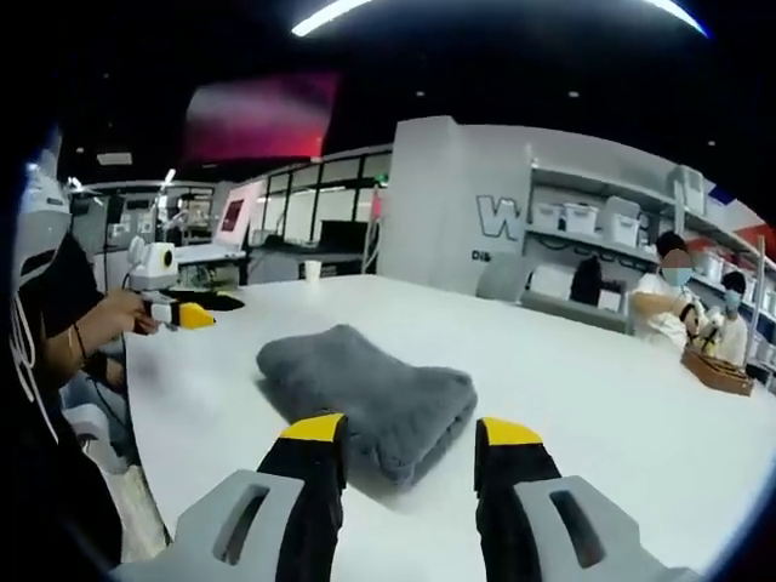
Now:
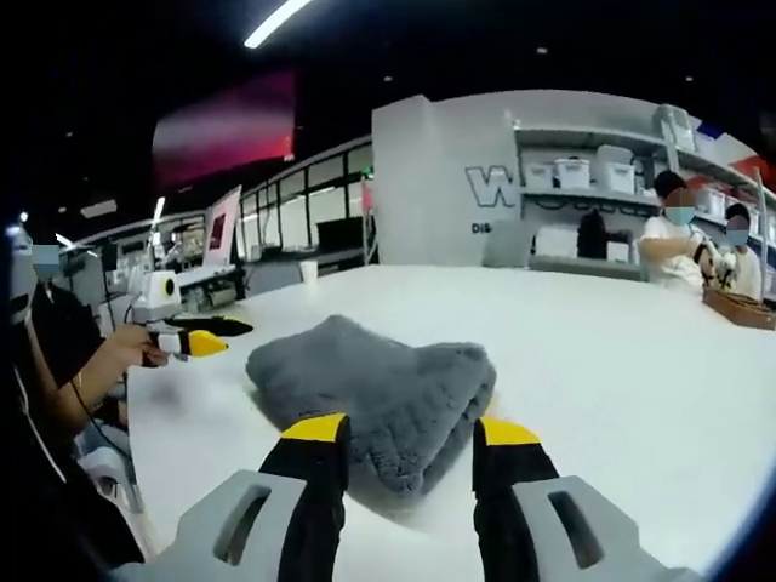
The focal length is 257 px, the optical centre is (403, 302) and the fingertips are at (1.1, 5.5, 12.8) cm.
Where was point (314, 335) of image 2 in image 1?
[323, 339]
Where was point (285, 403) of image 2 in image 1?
[299, 397]
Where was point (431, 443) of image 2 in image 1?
[423, 444]
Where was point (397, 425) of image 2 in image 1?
[399, 428]
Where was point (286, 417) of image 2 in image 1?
[294, 409]
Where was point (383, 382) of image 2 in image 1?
[387, 392]
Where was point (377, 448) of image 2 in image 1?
[383, 444]
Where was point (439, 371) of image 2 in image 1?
[434, 390]
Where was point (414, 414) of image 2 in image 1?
[413, 421]
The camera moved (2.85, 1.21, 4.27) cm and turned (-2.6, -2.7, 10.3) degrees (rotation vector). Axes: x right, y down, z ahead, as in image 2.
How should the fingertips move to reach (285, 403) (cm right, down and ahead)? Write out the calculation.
In image 1: (299, 397)
Lens distortion: too large to triangulate
Depth by eye ~ 19.4 cm
Right of the camera ~ -10.2 cm
Down from the camera ~ 8.7 cm
Offset = (right, down, depth) - fingertips = (-10.2, 8.7, 19.4) - (1.1, 5.5, 12.8) = (-11.3, 3.2, 6.6) cm
Between the fingers? no
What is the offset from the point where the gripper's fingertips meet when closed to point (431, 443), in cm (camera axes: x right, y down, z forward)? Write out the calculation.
In image 1: (423, 444)
Lens distortion: too large to triangulate
Depth by eye ~ 14.2 cm
Right of the camera ~ 1.7 cm
Down from the camera ~ 8.7 cm
Offset = (right, down, depth) - fingertips = (1.7, 8.7, 14.2) - (1.1, 5.5, 12.8) = (0.6, 3.2, 1.4) cm
Between the fingers? no
